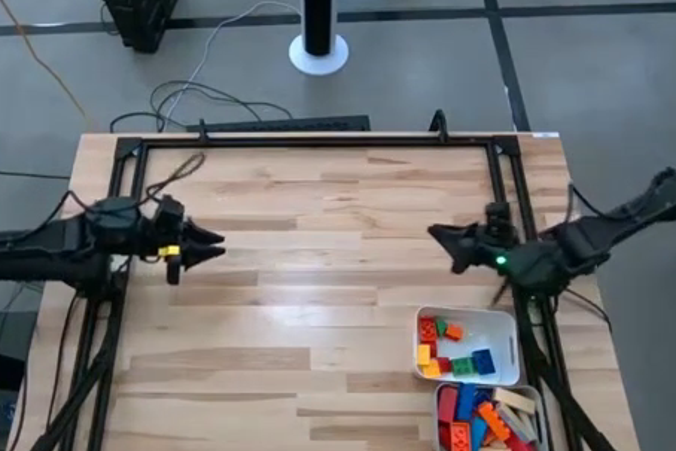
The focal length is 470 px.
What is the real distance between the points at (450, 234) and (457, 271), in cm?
8.4
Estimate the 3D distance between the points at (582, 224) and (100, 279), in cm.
85.2
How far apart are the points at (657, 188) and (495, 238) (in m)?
0.266
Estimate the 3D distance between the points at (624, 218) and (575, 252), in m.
0.102
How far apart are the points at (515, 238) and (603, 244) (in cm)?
12.6
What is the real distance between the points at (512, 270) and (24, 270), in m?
0.854
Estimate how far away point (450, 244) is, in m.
0.822
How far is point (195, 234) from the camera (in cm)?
88.2
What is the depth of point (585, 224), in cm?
73.7
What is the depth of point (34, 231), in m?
0.786
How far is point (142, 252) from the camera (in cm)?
82.3
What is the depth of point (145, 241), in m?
0.817
